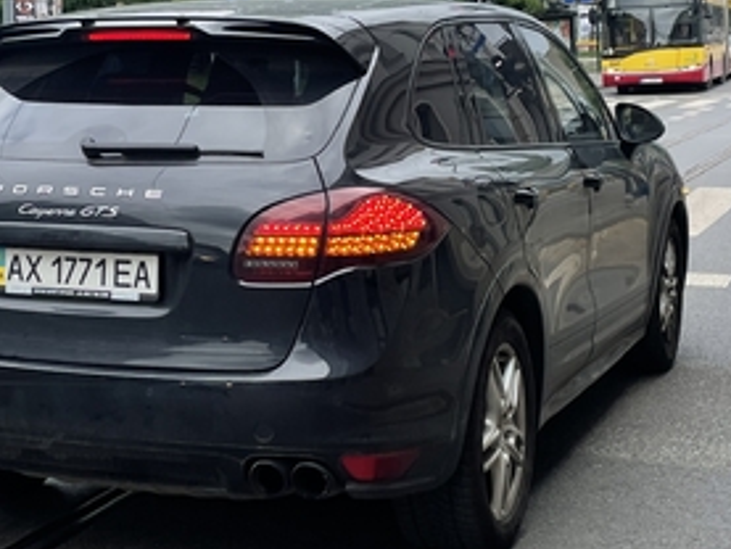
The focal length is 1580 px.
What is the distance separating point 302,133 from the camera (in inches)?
169

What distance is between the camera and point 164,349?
4.18 m

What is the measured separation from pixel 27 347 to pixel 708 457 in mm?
2830

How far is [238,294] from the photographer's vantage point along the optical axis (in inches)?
163

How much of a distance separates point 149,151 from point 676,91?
135 feet

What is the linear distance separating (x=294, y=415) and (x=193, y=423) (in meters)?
0.27

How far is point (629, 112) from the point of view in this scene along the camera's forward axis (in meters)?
6.71

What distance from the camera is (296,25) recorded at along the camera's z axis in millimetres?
4450

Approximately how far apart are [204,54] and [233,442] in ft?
3.72

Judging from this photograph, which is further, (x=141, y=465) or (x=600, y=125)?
(x=600, y=125)

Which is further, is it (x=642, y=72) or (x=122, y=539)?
(x=642, y=72)

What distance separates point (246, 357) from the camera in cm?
413

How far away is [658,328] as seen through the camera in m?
7.34

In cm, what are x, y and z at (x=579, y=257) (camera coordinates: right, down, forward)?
(74, -6, 563)

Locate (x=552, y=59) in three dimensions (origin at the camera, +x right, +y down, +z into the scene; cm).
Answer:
(73, -84, 619)

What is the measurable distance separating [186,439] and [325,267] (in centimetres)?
58

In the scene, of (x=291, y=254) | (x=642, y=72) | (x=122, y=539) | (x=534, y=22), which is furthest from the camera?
(x=642, y=72)

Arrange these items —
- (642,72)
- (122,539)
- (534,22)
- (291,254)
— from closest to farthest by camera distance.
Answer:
(291,254) → (122,539) → (534,22) → (642,72)

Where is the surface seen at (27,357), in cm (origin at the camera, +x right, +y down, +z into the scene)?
(-93, 23, 430)

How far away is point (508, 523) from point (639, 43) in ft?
124

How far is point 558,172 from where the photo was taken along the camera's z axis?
548cm

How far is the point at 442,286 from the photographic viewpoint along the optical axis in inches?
170

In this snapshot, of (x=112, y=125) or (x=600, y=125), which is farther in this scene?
(x=600, y=125)
